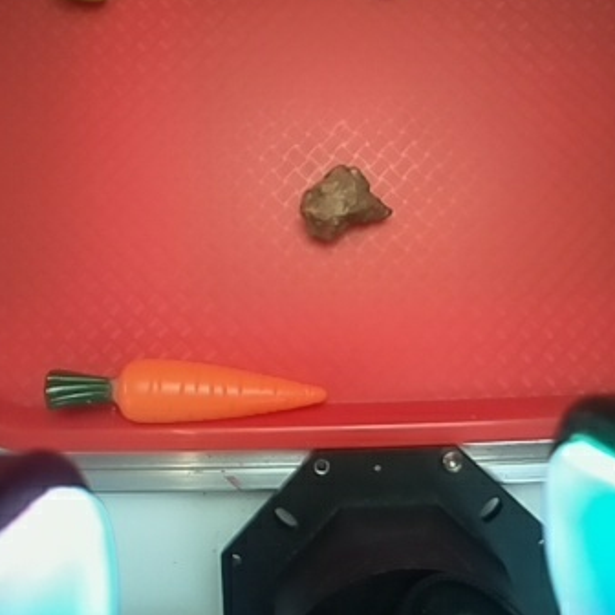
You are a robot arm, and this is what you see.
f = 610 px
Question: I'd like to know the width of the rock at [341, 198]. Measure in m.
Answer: ~0.037 meters

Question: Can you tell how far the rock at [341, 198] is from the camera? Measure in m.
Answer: ~0.296 meters

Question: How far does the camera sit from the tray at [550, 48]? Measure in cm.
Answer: ~31.8 centimeters

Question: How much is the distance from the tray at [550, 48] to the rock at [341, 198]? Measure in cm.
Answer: ~14.1 centimeters

